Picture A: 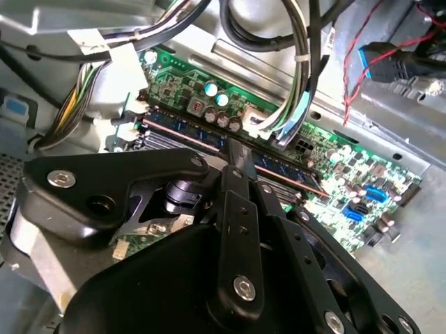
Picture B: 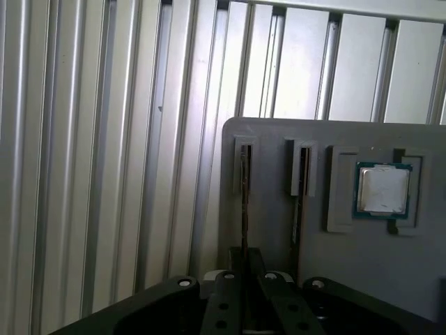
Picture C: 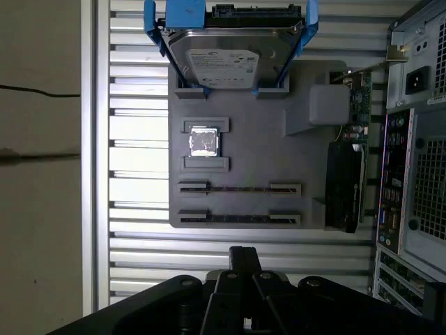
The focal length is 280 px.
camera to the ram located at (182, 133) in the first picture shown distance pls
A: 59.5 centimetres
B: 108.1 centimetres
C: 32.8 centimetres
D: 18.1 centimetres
D
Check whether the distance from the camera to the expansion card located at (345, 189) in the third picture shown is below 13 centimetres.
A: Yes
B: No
B
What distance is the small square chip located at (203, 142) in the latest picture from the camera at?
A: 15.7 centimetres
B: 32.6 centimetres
B
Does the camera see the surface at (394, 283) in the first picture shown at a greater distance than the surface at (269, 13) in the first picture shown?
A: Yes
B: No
A
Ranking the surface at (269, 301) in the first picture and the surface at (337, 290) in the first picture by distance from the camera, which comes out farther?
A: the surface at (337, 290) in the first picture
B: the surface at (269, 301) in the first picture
A
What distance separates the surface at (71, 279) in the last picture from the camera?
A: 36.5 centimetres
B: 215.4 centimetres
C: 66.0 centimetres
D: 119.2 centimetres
D
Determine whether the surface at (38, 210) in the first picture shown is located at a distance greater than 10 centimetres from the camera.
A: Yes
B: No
B
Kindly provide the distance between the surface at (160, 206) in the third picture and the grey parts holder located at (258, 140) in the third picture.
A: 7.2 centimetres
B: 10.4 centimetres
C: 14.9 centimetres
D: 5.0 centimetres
C
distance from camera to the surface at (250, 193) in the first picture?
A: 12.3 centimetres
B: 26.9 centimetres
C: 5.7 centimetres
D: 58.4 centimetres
A
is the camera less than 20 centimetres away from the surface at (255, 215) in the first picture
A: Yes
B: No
A
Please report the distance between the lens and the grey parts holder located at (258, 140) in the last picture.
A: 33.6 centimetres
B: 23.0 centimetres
A
